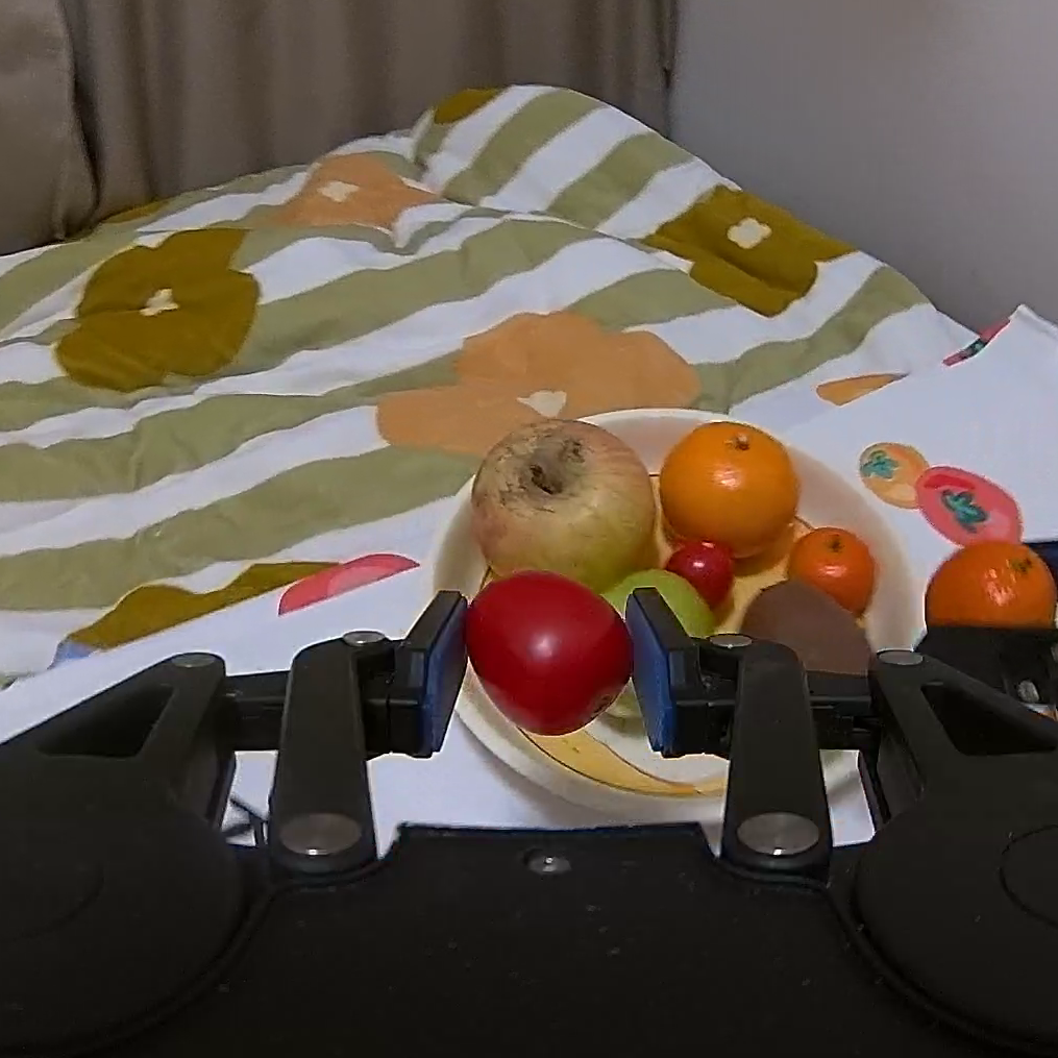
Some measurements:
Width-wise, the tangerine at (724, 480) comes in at 2 in.
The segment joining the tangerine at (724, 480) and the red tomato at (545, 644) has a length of 8 in.
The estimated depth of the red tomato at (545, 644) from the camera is 5 in.
